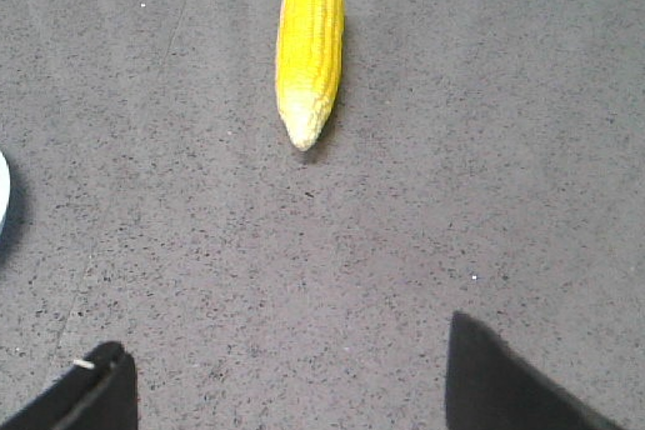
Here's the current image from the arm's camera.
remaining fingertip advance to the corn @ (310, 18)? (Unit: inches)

about 14.7 in

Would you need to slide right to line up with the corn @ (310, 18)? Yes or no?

yes

